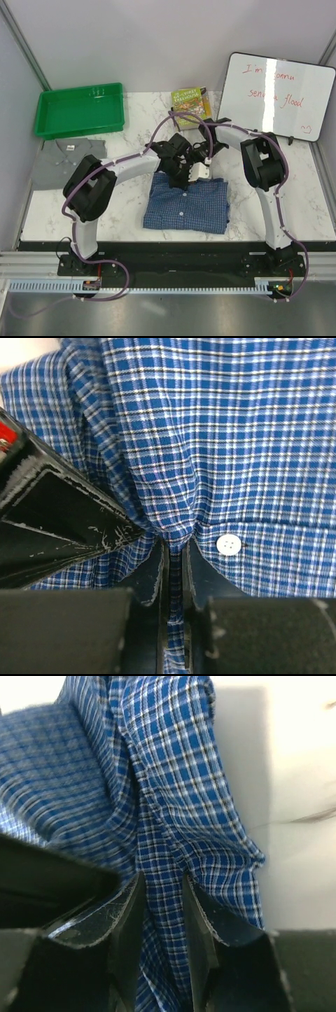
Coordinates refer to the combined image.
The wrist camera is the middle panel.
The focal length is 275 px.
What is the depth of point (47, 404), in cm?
13.7
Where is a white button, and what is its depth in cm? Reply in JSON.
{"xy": [229, 544], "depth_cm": 14.6}
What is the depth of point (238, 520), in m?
0.144
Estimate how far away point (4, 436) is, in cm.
8.0
